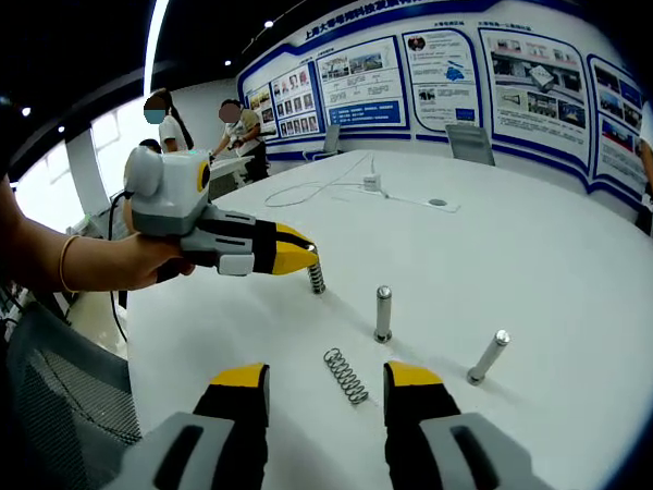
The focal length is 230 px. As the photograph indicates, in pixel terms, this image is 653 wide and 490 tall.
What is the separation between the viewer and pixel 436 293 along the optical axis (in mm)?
231

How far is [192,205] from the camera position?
0.535 feet

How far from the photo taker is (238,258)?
0.182 metres

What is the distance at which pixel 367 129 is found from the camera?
7.829 feet

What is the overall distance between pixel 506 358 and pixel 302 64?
11.560 feet

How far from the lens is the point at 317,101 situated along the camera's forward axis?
266.9 cm

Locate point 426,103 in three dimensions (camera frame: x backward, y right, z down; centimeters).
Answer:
(-172.6, 93.4, -135.2)

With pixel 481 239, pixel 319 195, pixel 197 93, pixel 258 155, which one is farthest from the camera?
pixel 197 93

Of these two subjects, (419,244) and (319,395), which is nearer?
(319,395)

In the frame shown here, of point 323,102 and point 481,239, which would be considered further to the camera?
point 323,102

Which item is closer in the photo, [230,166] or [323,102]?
[230,166]

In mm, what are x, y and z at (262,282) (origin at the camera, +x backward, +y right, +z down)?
(-299, -86, 50)

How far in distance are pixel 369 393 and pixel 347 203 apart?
41.2 cm

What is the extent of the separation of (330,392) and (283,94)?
3863 millimetres

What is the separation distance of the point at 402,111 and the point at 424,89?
1.199 feet

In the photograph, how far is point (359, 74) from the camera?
6.635ft

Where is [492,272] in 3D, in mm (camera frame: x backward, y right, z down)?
(-238, 214, 33)

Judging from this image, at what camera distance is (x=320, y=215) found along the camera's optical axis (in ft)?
1.531

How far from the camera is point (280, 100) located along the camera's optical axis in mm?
3136

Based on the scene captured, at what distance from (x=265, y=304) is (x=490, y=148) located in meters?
1.701

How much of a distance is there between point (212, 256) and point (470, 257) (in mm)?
311

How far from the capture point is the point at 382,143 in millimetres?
2354

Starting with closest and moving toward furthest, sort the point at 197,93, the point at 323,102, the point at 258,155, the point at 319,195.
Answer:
the point at 319,195
the point at 258,155
the point at 323,102
the point at 197,93
